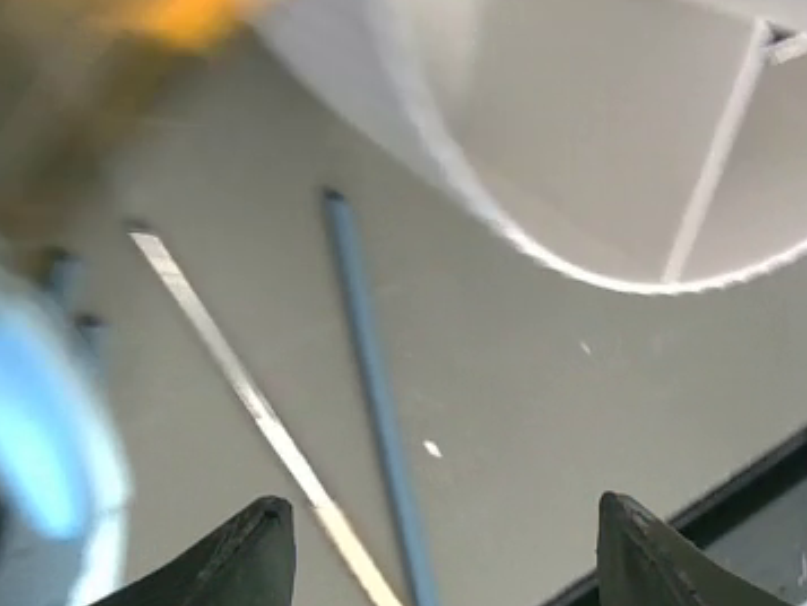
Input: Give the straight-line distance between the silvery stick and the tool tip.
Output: My estimate: 4.1 inches.
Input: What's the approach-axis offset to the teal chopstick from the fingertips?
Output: About 3.3 inches along the axis.
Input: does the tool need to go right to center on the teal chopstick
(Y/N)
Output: N
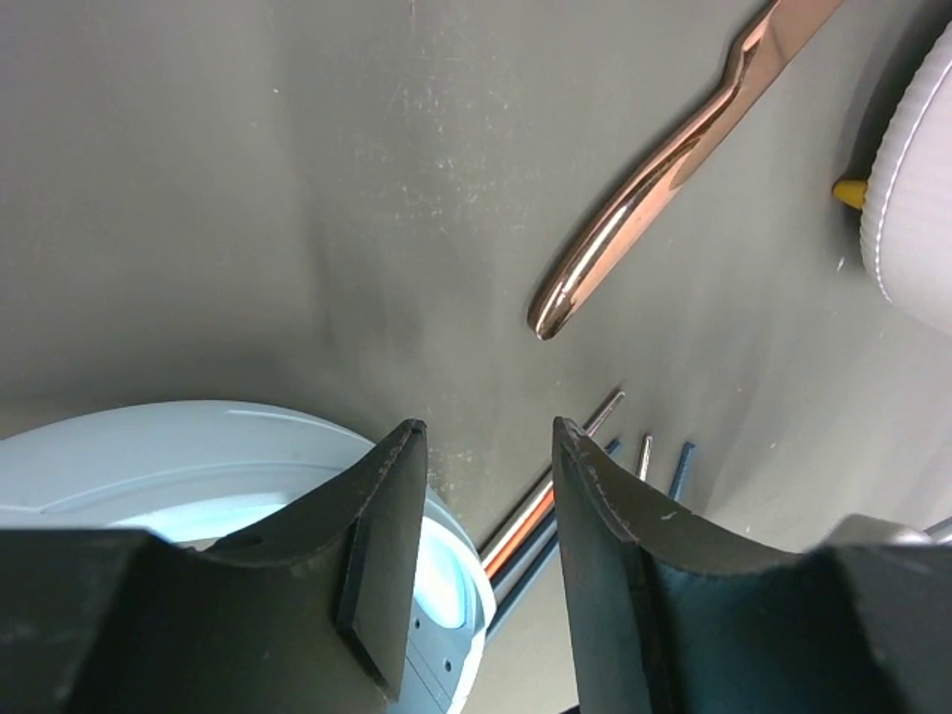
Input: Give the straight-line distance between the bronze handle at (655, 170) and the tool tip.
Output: My estimate: 3.8 inches.
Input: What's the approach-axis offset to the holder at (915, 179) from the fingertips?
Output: About 3.4 inches along the axis.
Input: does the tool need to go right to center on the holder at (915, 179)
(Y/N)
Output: Y
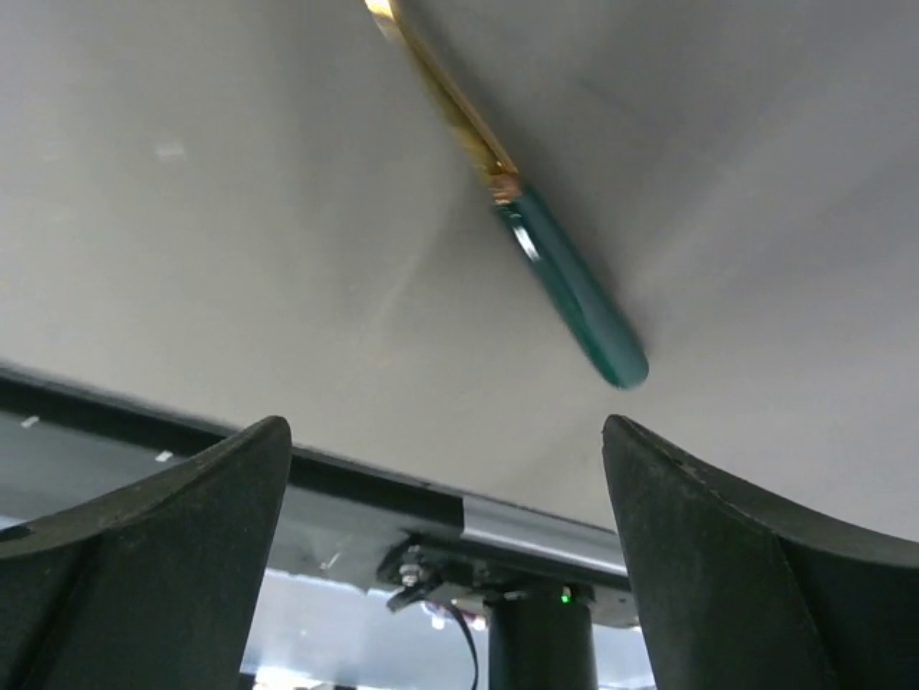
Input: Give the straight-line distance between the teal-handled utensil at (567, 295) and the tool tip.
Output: My estimate: 1.9 inches.
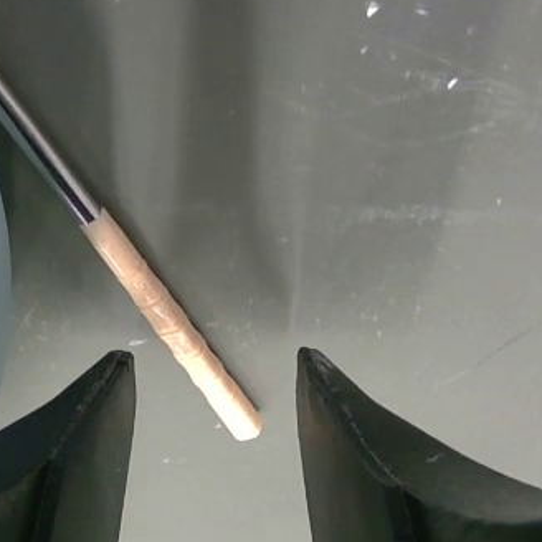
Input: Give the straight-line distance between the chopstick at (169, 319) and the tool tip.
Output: My estimate: 0.6 inches.
